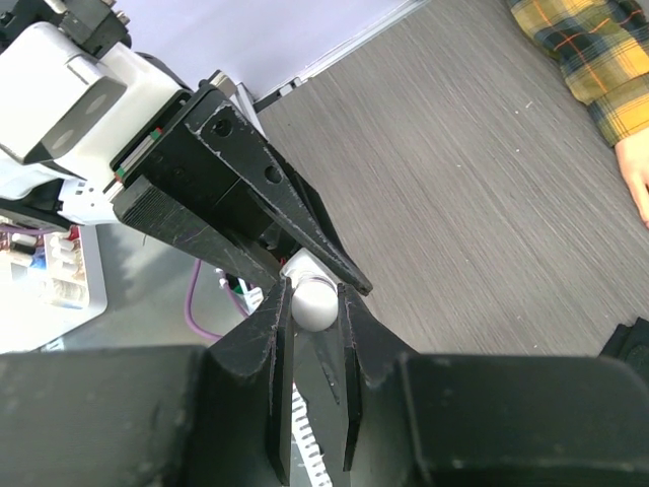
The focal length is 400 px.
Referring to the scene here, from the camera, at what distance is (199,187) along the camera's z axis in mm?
201

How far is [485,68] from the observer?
1.780ft

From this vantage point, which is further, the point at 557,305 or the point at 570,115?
the point at 570,115

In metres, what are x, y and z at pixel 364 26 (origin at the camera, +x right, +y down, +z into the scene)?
(0.065, -0.367, 0.670)

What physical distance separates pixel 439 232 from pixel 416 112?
18.3 centimetres

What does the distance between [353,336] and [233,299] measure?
1.634ft

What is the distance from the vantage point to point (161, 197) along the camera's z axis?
0.174 metres

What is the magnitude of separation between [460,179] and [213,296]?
383mm

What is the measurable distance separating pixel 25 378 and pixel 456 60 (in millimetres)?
629

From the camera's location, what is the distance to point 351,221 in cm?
54.6

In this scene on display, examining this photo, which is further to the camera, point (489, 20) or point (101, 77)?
point (489, 20)

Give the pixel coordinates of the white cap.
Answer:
(312, 302)

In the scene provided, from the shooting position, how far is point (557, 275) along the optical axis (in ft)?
1.449

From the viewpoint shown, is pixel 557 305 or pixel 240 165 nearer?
pixel 240 165

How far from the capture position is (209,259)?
0.645ft

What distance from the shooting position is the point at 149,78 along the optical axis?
16.3cm

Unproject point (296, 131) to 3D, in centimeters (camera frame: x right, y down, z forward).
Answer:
(-4.6, -17.5, 62.2)

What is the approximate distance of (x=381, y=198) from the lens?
0.540 meters
